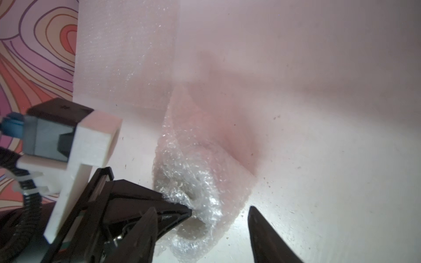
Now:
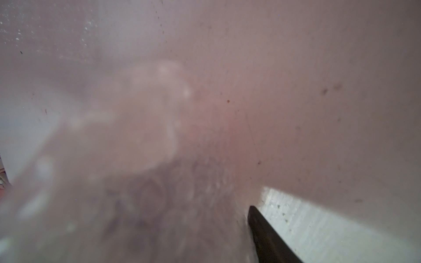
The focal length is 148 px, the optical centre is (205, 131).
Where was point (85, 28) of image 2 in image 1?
[160, 95]
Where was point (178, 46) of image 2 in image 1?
[208, 103]
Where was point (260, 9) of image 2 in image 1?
[243, 89]
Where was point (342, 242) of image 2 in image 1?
[294, 192]
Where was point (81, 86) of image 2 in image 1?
[151, 124]
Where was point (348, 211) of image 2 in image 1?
[293, 173]
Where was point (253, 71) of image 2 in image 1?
[242, 112]
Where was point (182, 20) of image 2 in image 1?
[210, 92]
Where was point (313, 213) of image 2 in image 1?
[278, 178]
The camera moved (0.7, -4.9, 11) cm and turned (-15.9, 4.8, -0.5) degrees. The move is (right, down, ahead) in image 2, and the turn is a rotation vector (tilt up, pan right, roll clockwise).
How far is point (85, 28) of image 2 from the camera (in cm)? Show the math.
Same point in image 1: (160, 95)
Lens distortion: small, but non-square pixels can throw off triangulation
Depth ≈ 14.6 cm
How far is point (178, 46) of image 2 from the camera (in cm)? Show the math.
Same point in image 1: (208, 103)
Lens distortion: small, but non-square pixels can throw off triangulation
Depth ≈ 11.0 cm
